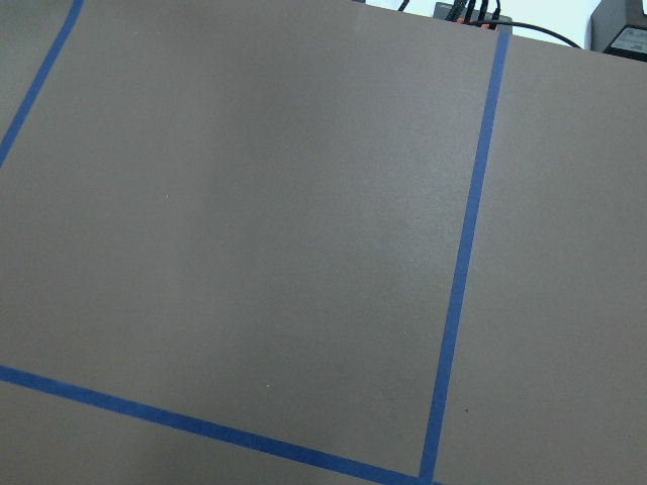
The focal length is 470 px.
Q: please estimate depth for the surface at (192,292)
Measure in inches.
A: 14 in.
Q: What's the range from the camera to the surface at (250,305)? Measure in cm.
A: 36 cm.
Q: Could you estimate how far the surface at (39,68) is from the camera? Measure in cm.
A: 42 cm.
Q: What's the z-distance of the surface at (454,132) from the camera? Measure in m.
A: 0.41 m.
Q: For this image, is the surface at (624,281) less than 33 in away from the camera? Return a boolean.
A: True
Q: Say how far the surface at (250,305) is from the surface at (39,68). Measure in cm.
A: 30 cm.
